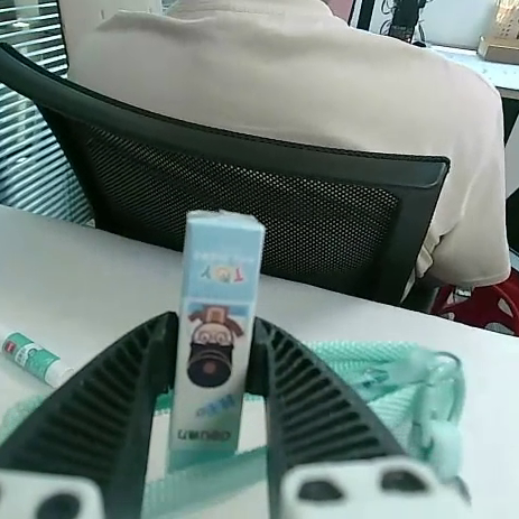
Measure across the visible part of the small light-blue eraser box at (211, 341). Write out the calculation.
Physical size ~ 1.8 cm
Edges: (178, 339), (250, 344)
Apparent size = sqrt((250 - 178)**2 + (344 - 339)**2) = 72 px
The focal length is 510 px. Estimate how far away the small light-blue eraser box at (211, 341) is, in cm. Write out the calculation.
Distance = focal length * physical size / apparent size = 510 * 1.8 / 72 = 12.8 cm
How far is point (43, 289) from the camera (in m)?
0.46
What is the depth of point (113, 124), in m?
0.41
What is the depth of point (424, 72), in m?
0.41
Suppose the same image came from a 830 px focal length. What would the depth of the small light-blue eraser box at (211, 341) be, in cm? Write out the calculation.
Distance = focal length * physical size / apparent size = 830 * 1.8 / 72 = 20.8 cm
